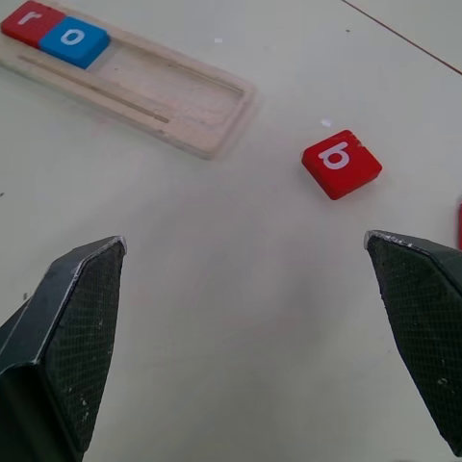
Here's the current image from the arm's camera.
The blue block seen at column 74, row 40 is roughly 3.5 centimeters across.
The estimated depth of the blue block seen at column 74, row 40 from the camera is 23.4 centimeters.
